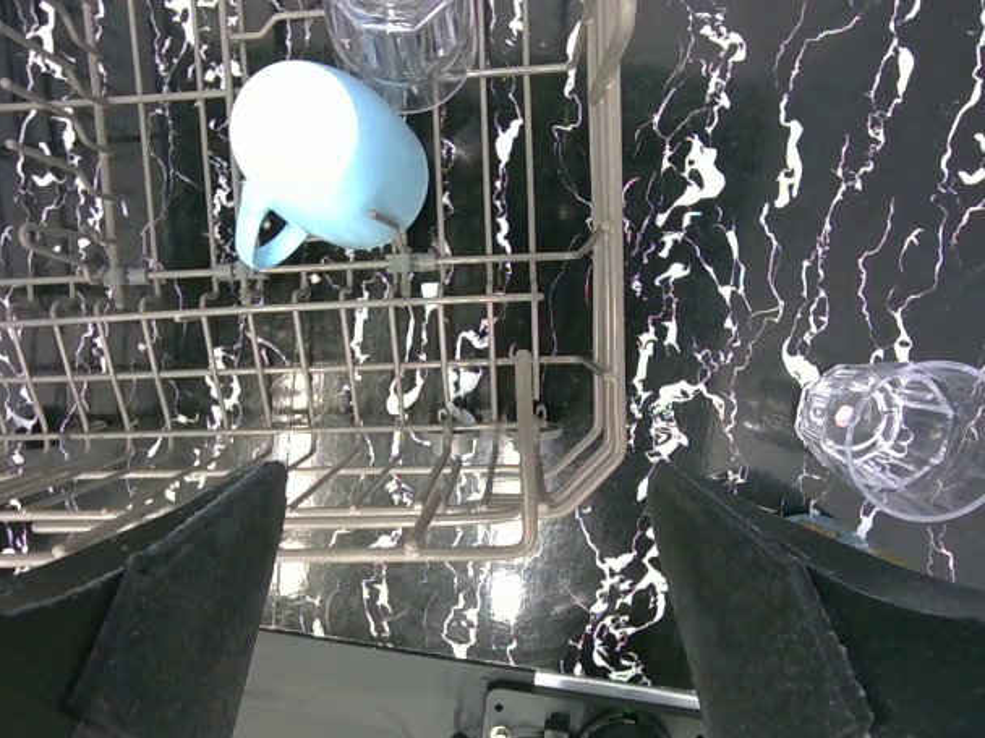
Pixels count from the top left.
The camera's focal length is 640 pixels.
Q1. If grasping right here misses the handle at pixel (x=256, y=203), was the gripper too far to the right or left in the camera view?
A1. right

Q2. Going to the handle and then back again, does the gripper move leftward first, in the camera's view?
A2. yes

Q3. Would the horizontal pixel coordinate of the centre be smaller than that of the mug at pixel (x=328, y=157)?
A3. no

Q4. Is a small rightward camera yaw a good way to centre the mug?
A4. no

